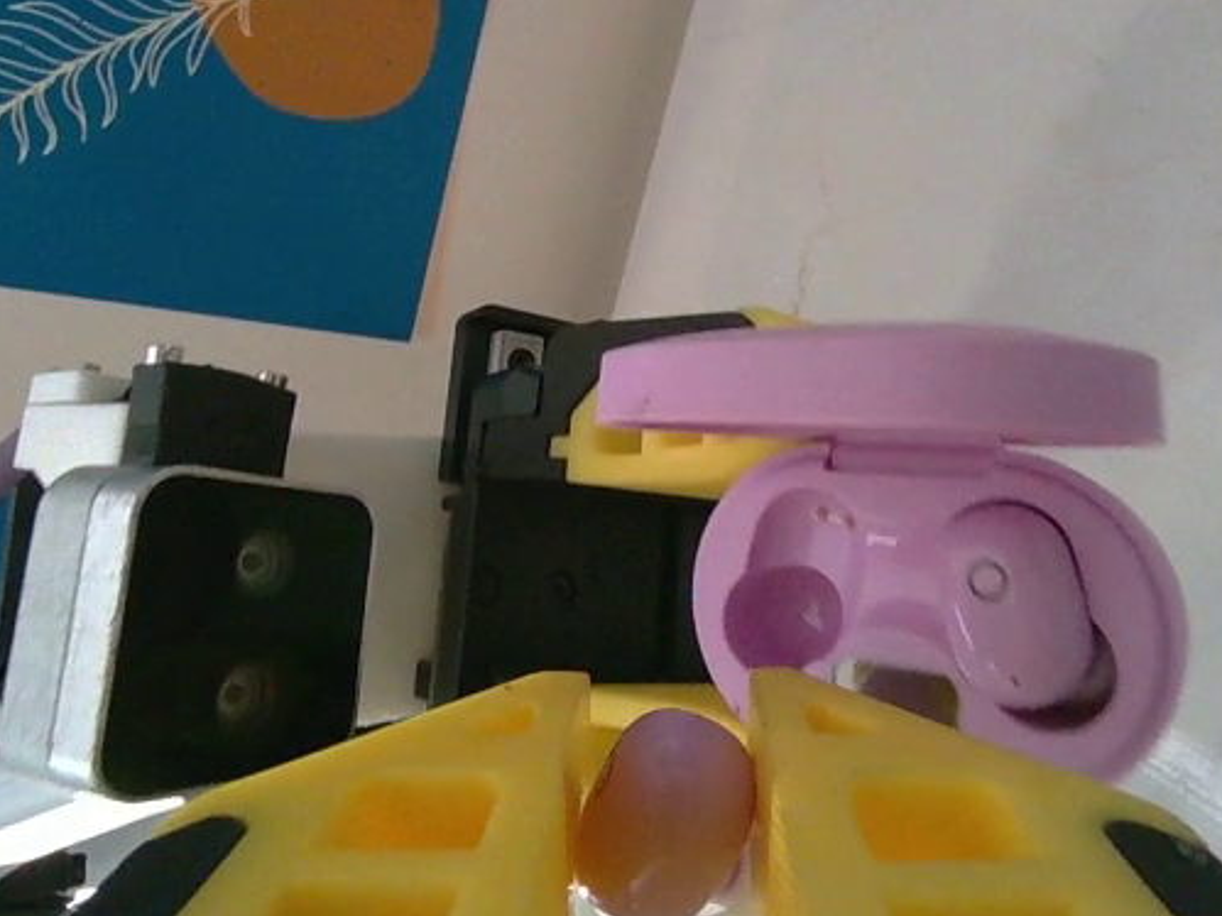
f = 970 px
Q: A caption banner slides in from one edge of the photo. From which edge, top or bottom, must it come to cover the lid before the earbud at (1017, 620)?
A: top
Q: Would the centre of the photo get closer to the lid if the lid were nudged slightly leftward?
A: yes
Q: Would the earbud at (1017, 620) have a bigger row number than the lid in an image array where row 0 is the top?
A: yes
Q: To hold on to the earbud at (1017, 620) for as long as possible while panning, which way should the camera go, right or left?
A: right
